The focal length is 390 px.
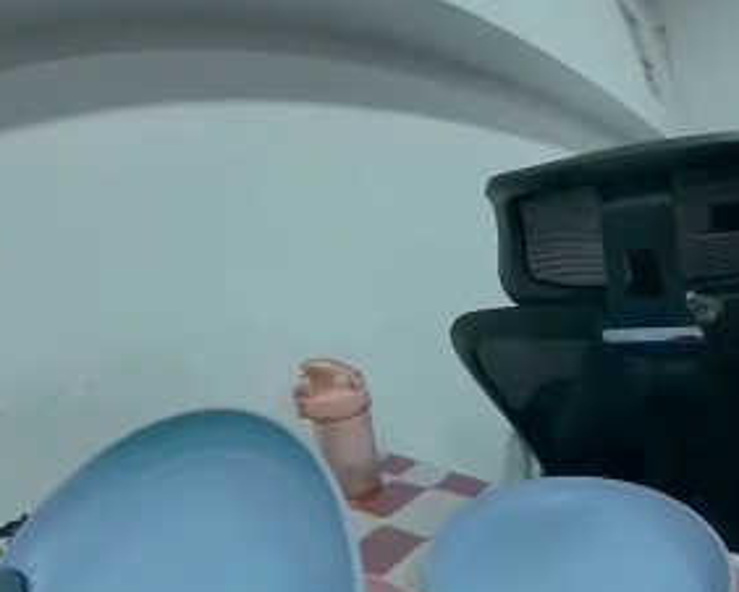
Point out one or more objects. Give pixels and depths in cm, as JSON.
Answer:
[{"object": "black office chair", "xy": [666, 305], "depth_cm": 30.7}]

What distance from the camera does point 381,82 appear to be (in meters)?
0.791

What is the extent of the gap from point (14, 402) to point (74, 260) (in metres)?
0.183

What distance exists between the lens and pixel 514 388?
52.9cm

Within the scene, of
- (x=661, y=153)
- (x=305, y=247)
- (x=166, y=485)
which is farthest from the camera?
(x=305, y=247)

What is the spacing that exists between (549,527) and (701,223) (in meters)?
0.301

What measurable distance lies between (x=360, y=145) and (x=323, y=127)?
75 millimetres

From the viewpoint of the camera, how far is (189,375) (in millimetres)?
488

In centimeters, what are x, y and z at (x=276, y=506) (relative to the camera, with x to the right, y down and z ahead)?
(-3.8, 8.2, 13.8)

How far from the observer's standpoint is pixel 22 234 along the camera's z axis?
0.396 meters

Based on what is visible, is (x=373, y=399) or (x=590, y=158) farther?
(x=373, y=399)

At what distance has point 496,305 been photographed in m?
0.907

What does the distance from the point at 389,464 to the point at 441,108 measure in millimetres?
761

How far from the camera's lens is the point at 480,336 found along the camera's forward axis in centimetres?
49.9

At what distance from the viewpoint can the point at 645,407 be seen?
0.415m

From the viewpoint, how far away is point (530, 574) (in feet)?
0.854

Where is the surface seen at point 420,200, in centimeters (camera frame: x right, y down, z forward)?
(9.8, -18.8, 80.0)

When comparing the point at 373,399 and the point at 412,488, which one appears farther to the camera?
the point at 373,399
